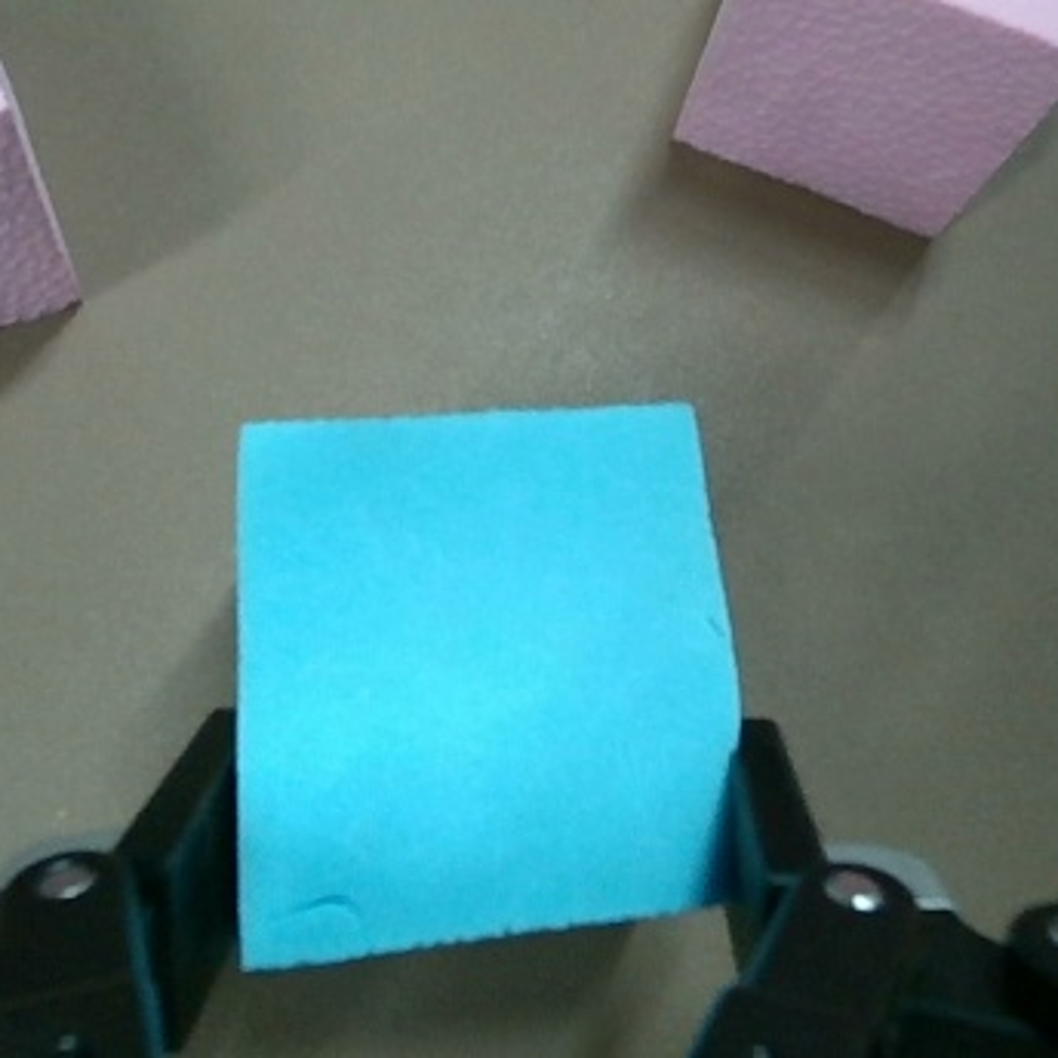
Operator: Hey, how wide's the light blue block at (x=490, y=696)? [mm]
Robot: The true width of the light blue block at (x=490, y=696) is 58 millimetres.
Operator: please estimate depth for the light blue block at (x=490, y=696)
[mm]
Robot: Measured from the camera, the light blue block at (x=490, y=696) is 138 millimetres away.
